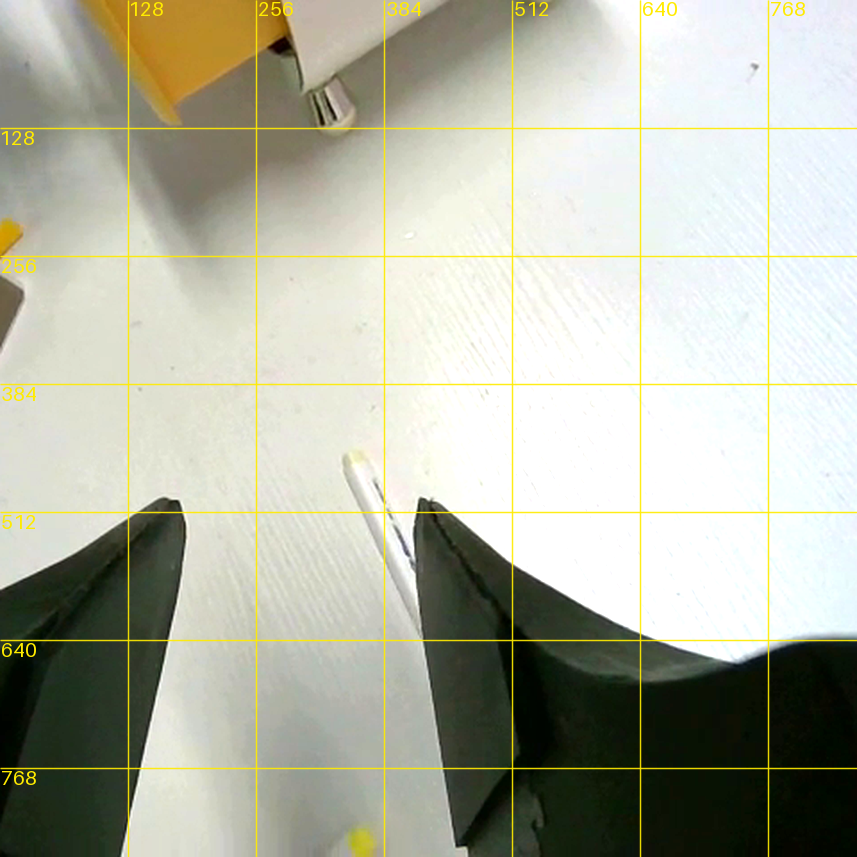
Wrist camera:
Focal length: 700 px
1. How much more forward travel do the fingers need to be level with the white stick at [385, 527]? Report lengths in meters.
0.090 m
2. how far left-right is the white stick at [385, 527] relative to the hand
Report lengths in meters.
0.032 m right
